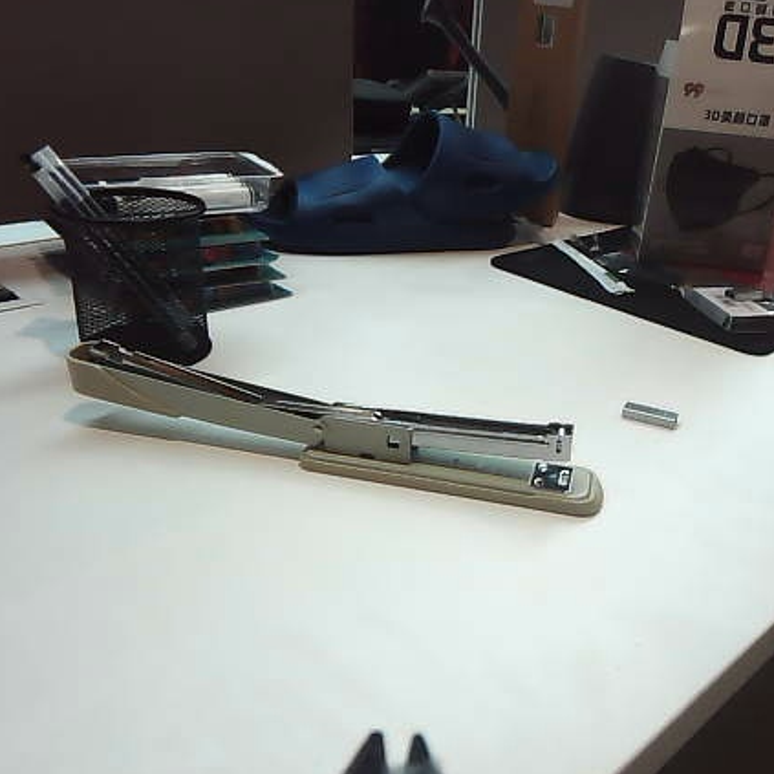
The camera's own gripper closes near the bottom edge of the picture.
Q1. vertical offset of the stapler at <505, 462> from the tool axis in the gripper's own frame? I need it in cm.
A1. 15.0 cm down

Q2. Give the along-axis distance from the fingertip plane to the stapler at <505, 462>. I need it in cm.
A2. 31.6 cm

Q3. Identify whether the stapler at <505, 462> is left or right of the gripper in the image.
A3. Right

